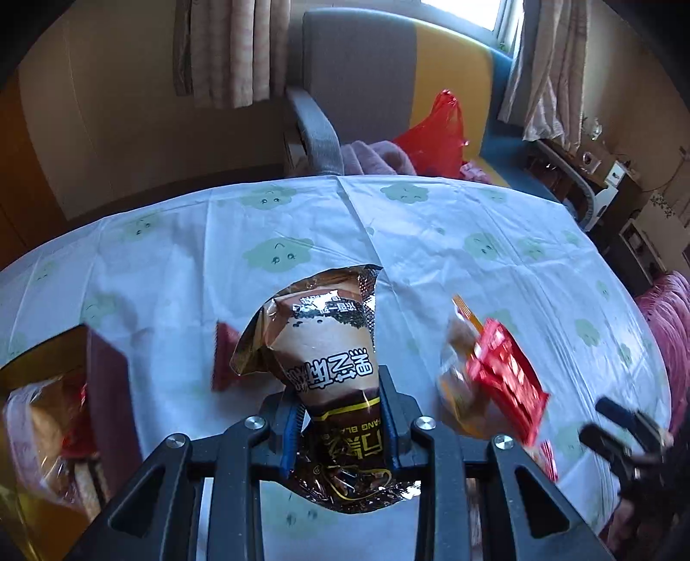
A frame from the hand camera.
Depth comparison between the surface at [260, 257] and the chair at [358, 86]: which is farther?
The chair at [358, 86].
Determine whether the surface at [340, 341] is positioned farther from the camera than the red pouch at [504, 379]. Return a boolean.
False
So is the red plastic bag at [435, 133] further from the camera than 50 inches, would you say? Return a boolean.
False
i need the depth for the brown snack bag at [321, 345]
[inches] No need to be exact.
~4 inches.
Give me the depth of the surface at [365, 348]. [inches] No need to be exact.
~4 inches.
